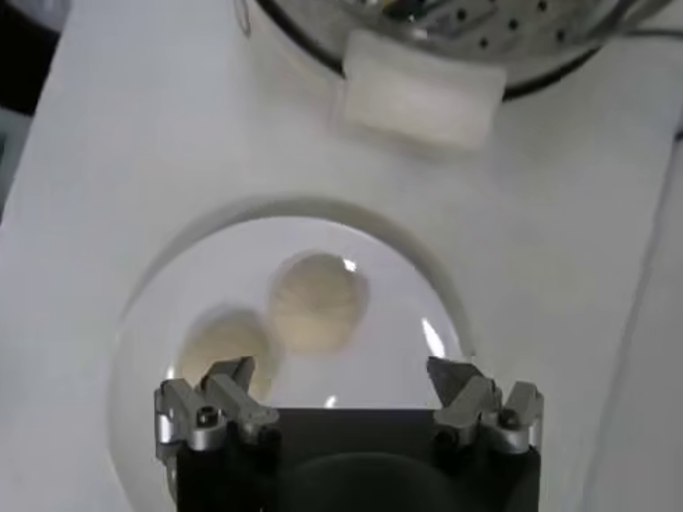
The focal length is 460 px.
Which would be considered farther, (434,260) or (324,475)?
(434,260)

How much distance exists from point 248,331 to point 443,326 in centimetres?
17.2

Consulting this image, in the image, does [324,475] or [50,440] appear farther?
[50,440]

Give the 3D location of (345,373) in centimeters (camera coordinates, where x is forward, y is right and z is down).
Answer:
(41.2, 0.3, 10.6)

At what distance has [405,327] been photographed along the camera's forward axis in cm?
41.3

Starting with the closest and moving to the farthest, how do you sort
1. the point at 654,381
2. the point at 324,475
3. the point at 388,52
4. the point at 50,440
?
1. the point at 324,475
2. the point at 388,52
3. the point at 50,440
4. the point at 654,381

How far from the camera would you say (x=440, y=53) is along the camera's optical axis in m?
0.221

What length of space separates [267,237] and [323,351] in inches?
4.48

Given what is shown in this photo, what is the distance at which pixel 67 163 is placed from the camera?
1.282ft

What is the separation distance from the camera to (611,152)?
46.1 cm

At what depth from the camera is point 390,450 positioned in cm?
14.4

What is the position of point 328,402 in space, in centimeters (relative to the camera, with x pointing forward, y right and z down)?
(41.1, -1.2, 13.3)

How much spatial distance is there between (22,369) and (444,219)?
400mm

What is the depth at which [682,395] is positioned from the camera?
0.390m

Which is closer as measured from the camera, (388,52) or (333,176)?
(388,52)

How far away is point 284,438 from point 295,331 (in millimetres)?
257

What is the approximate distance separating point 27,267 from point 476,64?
38.9cm

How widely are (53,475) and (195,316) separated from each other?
0.184m

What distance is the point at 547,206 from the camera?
45.0cm

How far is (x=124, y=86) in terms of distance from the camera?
0.400 metres

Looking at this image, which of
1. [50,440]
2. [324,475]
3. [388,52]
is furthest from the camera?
[50,440]

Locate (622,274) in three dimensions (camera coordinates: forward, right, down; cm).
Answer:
(45.9, 27.7, 1.9)

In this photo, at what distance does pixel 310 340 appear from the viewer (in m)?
0.407
